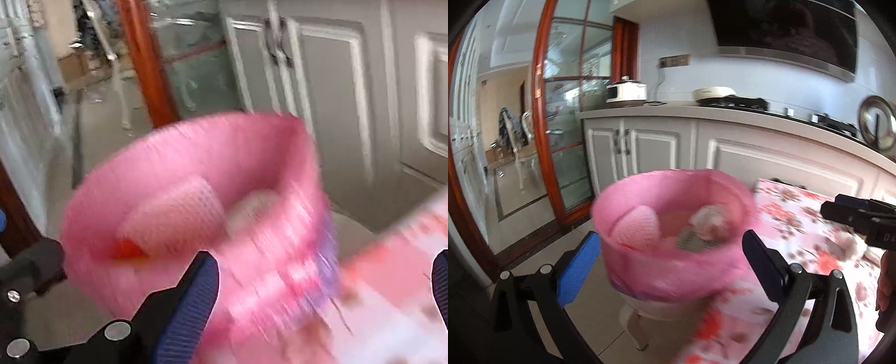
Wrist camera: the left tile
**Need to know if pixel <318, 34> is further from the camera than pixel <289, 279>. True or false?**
true

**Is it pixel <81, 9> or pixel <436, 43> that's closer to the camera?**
pixel <436, 43>

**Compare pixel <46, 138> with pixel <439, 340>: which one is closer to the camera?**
pixel <439, 340>

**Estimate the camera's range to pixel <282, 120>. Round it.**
around 13 inches

